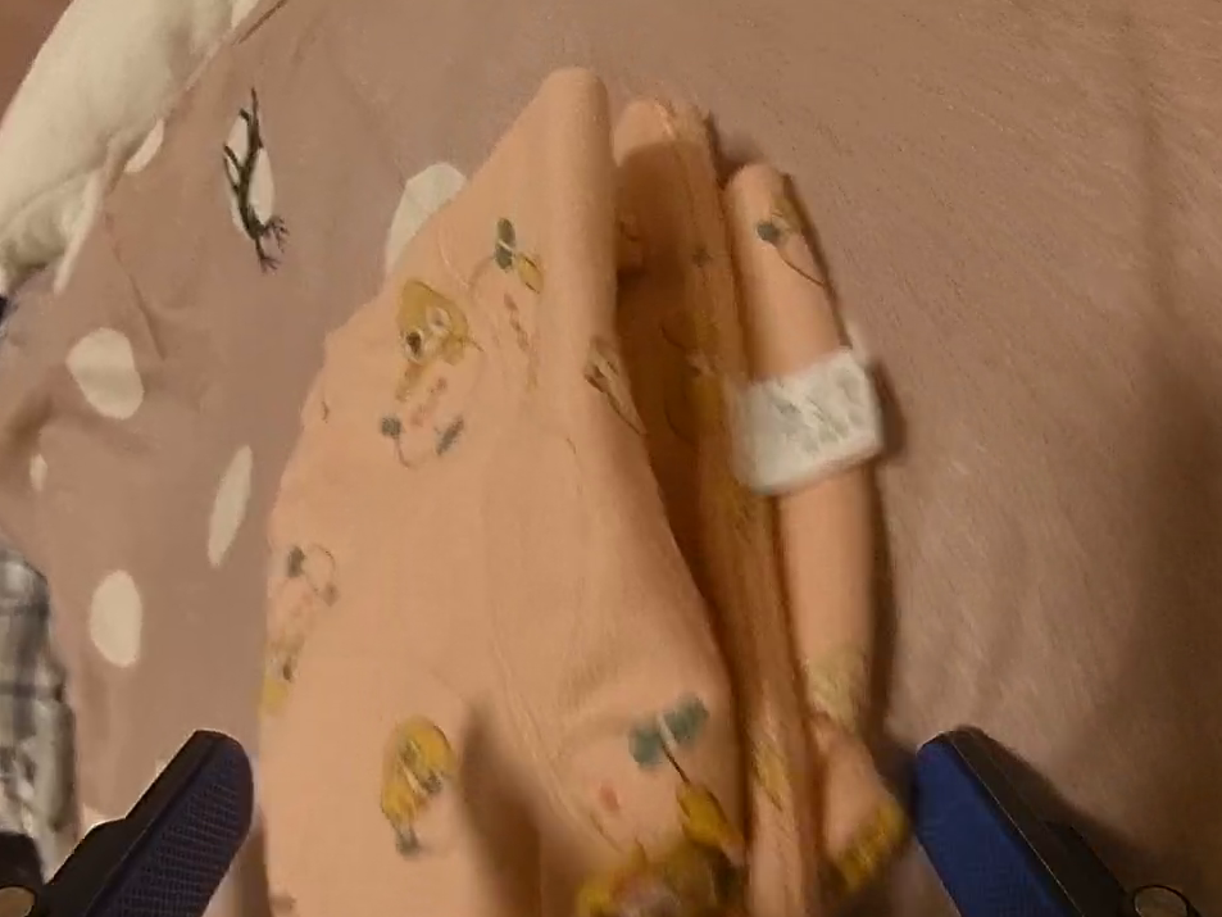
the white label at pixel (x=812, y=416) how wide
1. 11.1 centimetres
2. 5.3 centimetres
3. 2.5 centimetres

3. 2.5 centimetres

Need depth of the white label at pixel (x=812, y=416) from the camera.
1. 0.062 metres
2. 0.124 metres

2. 0.124 metres

